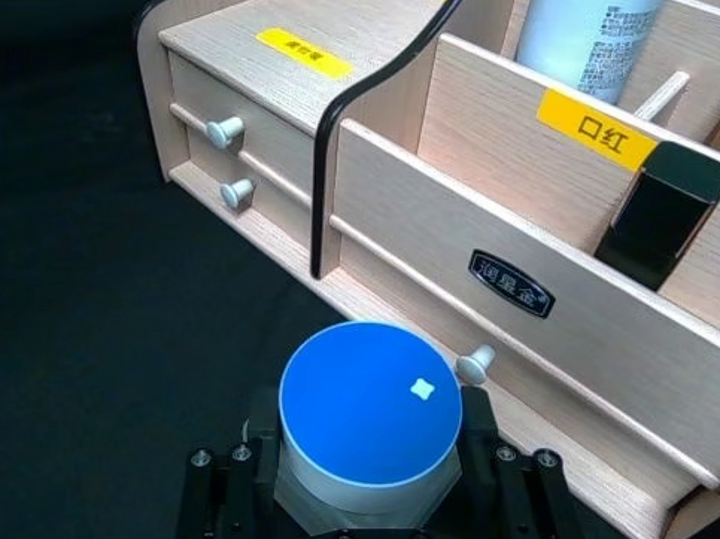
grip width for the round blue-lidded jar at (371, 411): 4.6 cm
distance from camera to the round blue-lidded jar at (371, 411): 14.9 cm
